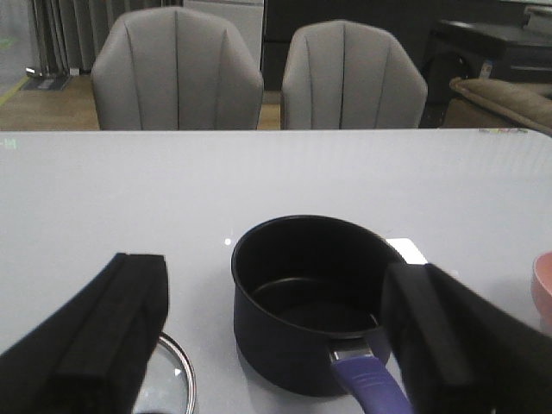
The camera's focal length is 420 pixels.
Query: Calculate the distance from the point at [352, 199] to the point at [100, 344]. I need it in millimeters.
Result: 628
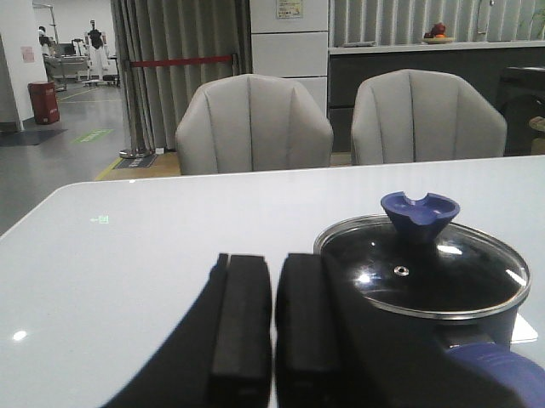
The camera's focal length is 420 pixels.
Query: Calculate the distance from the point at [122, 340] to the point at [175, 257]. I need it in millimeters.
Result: 158
